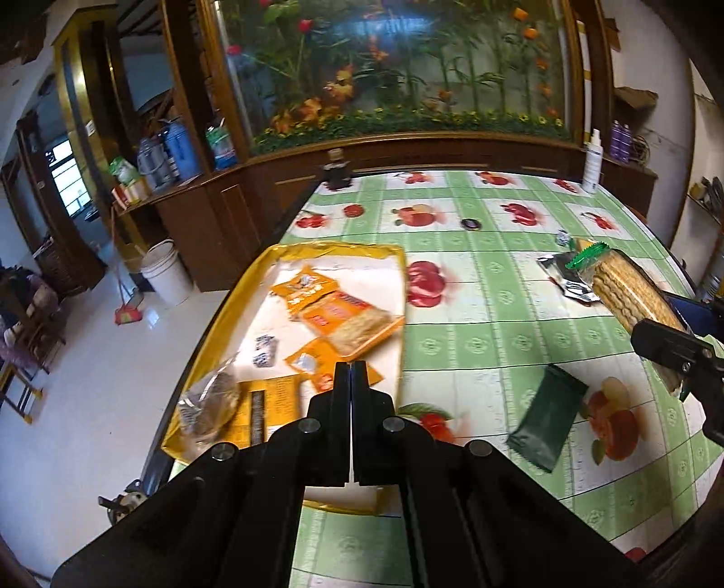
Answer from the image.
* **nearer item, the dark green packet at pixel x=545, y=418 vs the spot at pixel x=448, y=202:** The dark green packet at pixel x=545, y=418.
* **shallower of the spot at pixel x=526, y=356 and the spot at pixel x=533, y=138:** The spot at pixel x=526, y=356.
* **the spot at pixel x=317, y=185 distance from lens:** 65.4 cm.
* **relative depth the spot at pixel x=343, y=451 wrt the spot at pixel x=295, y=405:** -14.7 cm.
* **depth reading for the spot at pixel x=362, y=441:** 7.5 cm.
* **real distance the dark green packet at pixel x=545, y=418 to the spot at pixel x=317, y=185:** 65.6 cm.
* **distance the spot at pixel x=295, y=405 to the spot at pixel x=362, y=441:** 16.0 cm.
